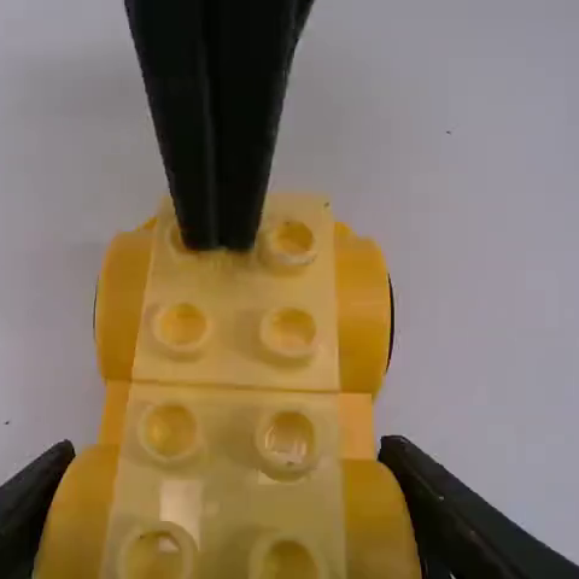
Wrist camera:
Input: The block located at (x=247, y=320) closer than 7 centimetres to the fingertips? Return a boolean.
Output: True
